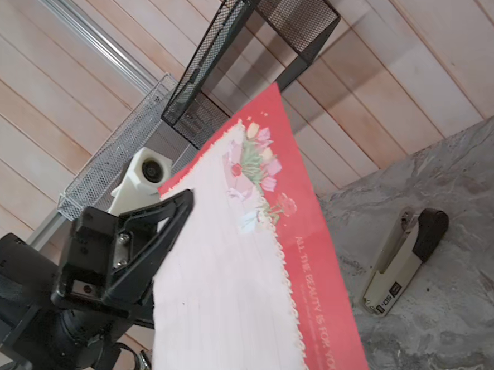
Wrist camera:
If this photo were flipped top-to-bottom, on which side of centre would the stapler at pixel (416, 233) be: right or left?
right
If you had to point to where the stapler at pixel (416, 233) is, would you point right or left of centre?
right
